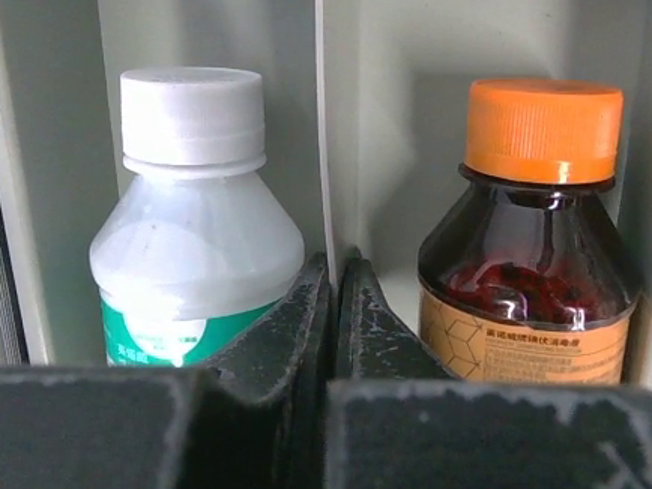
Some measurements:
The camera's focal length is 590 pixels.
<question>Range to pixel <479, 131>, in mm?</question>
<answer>Approximately 106 millimeters.</answer>
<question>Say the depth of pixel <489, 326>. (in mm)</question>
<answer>Approximately 109 millimeters.</answer>
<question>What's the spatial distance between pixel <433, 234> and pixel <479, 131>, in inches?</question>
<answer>Approximately 1 inch.</answer>
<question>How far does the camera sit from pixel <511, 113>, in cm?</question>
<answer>Approximately 10 centimeters.</answer>
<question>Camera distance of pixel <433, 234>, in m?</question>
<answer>Approximately 0.12 meters.</answer>
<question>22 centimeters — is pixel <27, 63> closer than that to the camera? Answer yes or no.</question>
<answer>Yes.</answer>
